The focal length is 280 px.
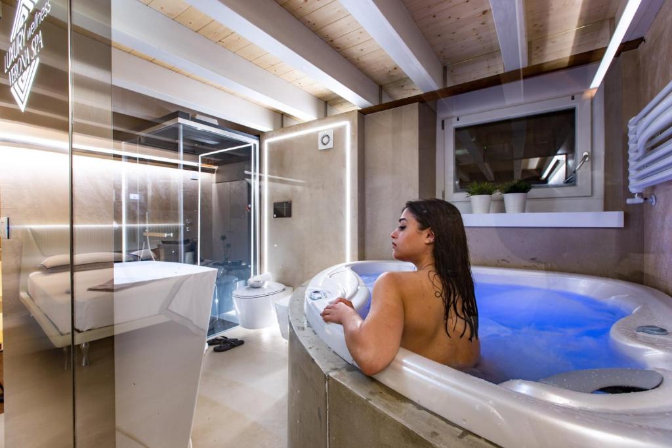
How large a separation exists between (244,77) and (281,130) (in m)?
0.76

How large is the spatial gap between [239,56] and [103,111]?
1.52 meters

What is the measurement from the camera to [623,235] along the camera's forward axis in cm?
165

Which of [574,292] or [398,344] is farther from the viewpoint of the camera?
[574,292]

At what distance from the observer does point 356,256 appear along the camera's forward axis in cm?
245

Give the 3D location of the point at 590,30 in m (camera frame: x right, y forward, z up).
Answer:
(1.52, 1.67, 1.15)

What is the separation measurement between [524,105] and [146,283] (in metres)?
2.53

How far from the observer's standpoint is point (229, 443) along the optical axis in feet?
4.20

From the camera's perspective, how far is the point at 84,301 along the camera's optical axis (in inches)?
33.6

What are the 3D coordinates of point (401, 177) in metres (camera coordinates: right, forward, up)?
(0.54, 2.32, 0.38)

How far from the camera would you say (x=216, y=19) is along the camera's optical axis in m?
1.43

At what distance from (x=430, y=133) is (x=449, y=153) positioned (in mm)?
230

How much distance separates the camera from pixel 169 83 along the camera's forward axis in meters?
2.14

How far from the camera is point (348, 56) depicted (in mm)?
2084

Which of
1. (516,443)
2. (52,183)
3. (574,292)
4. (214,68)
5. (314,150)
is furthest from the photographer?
(314,150)

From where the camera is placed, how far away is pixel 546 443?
1.35ft

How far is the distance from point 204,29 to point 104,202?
1499 mm

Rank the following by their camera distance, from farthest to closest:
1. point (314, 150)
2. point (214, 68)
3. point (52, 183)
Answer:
point (314, 150) > point (214, 68) > point (52, 183)

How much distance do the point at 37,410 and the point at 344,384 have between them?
4.07 ft

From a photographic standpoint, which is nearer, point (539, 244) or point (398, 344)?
point (398, 344)

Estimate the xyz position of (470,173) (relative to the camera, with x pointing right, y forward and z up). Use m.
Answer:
(1.04, 2.18, 0.39)

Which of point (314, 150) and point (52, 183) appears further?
point (314, 150)

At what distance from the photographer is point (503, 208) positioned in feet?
6.67
